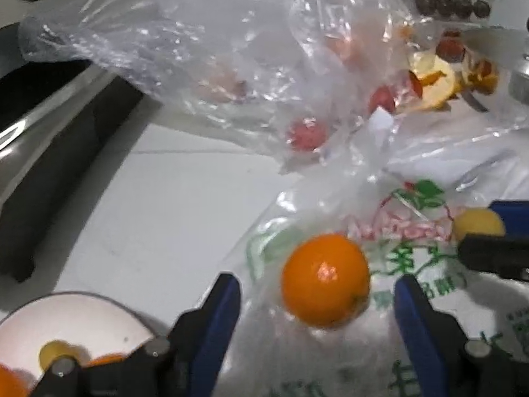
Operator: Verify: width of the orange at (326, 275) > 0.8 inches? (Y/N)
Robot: Y
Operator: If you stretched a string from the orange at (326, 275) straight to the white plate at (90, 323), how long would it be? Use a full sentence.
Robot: The actual distance between the orange at (326, 275) and the white plate at (90, 323) is close to 5 inches.
